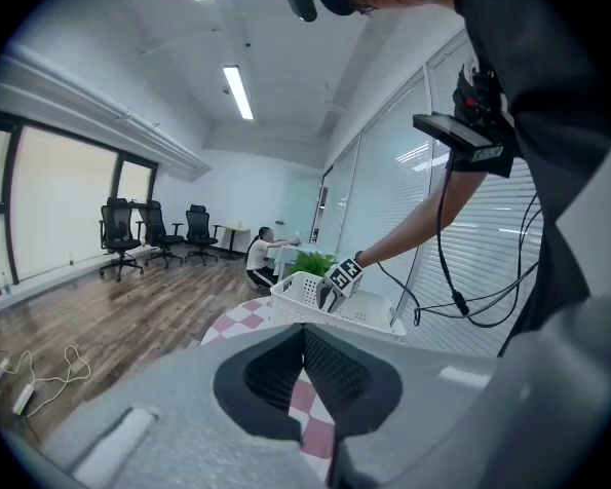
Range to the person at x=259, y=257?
about 227 cm

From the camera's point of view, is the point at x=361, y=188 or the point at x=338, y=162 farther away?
the point at x=338, y=162

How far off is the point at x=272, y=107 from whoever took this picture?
about 268 cm

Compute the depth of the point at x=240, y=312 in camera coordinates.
about 58 cm

